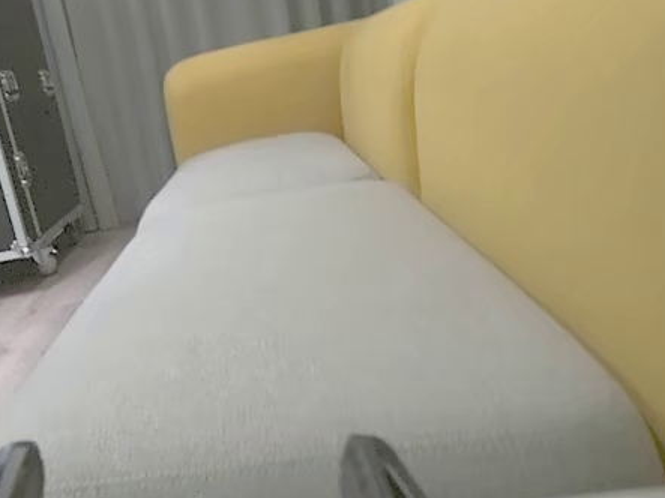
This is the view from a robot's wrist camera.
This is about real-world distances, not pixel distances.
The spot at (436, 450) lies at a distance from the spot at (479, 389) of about 70mm.
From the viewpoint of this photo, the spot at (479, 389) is 581mm away.
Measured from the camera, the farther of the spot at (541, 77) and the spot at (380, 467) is the spot at (541, 77).
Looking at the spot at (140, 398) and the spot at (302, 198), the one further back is the spot at (302, 198).
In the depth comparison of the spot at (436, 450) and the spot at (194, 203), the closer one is the spot at (436, 450).
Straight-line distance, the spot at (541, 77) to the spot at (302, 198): 619mm.
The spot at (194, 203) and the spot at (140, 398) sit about 1112mm from each other.
